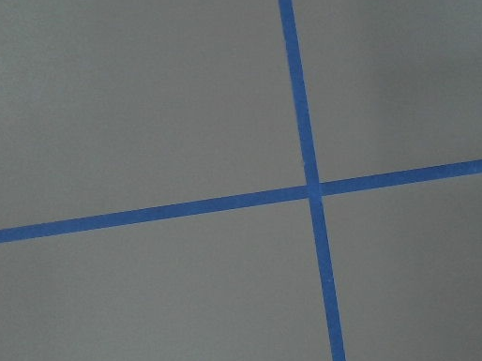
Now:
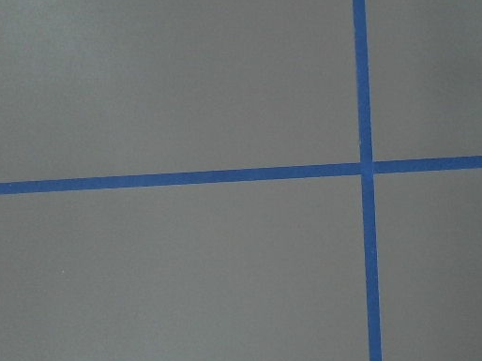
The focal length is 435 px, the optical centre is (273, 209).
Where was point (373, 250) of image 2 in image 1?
[330, 278]
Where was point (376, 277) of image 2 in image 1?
[336, 306]
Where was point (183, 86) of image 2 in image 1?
[106, 120]
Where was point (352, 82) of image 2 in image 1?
[289, 100]
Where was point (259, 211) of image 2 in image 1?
[203, 248]
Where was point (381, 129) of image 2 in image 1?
[325, 148]
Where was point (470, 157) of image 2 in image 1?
[421, 169]
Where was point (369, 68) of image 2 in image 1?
[305, 84]
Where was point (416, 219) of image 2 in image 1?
[372, 240]
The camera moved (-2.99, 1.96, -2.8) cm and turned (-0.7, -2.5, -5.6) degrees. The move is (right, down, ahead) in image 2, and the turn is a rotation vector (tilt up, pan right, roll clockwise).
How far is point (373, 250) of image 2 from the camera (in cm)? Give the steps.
In image 1: (330, 278)
Lens distortion: small
Corrected for the turn = (330, 278) rotated by (0.7, 2.5, 5.6) degrees = (342, 279)
Parallax in x = 342 - 373 = -31 px
Pixels from centre = 342 - 273 = 69 px
Depth = (focal length * move right - pixels from centre * move ahead) / parallax = (435 * (-2.99) - 69 * (-2.8)) / (-31) = (-1300.65 - (-193.2)) / (-31) = -1107.45 / (-31) = 35.7 cm
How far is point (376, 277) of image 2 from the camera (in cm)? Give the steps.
In image 1: (336, 306)
Lens distortion: small
Corrected for the turn = (336, 306) rotated by (0.7, 2.5, 5.6) degrees = (346, 308)
Parallax in y = 308 - 277 = 31 px
Pixels from centre = 308 - 209 = 99 px
Depth = (focal length * move down - pixels from centre * move ahead) / parallax = (435 * 1.96 - 99 * (-2.8)) / 31 = (852.6 - (-277.2)) / 31 = 1129.8 / 31 = 36.4 cm
